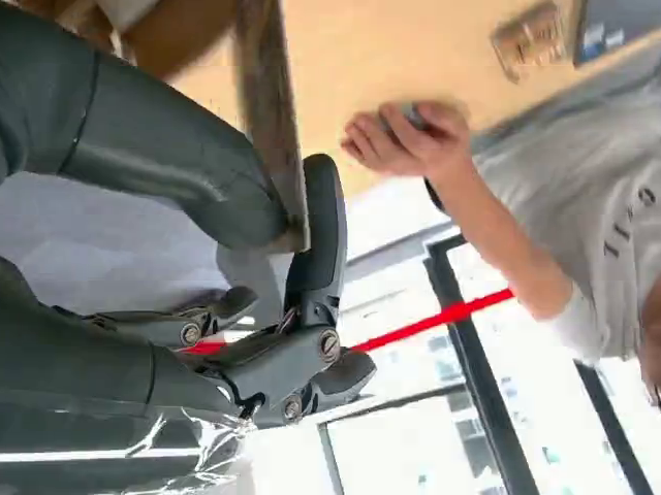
1. Does the spot at pixel [436, 242] fall at a range of less than 7ft from the camera?
(A) Yes
(B) No
(B)
2. depth from camera for the spot at pixel [578, 272]
(A) 3ft
(B) 2ft
(A)
3. Of the spot at pixel [90, 208] and the spot at pixel [326, 113], which one is farther from the camera?
(A) the spot at pixel [90, 208]
(B) the spot at pixel [326, 113]
(A)
4. Estimate how far from the lens the spot at pixel [490, 219] is. Measure in feet. No need to be exact.
2ft
5. Please report the distance between the lens and the spot at pixel [363, 218].
(A) 9ft
(B) 14ft
(A)
